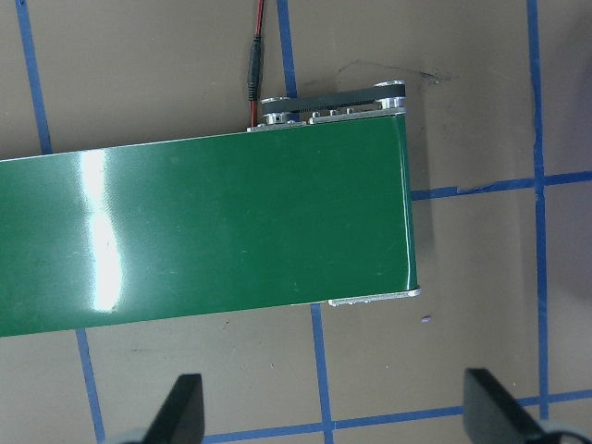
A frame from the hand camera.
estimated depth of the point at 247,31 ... 16 in
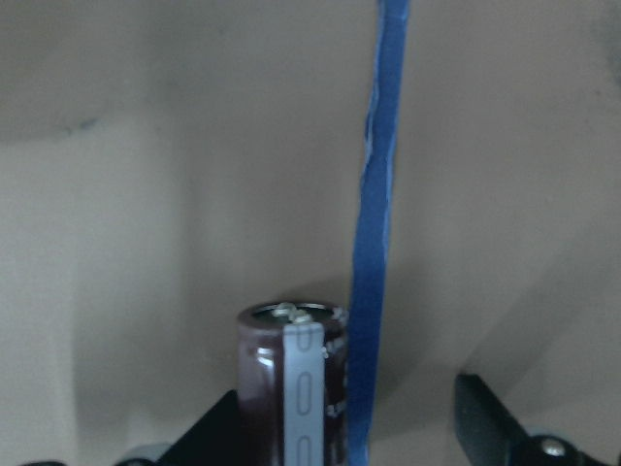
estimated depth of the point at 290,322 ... 4 in
